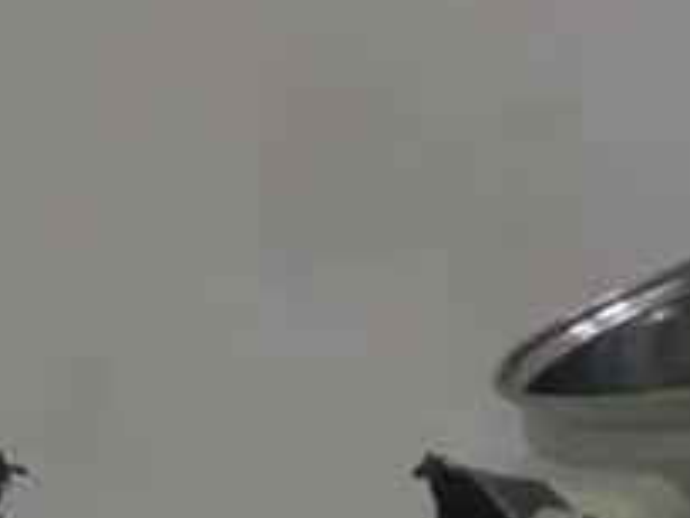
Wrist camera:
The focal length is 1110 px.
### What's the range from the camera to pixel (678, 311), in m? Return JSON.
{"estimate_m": 0.469}

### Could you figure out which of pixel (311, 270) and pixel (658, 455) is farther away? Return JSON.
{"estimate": "pixel (311, 270)"}

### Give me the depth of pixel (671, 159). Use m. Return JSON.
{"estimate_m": 0.639}

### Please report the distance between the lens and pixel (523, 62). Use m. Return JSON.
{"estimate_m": 0.624}

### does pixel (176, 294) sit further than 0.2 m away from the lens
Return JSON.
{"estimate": true}

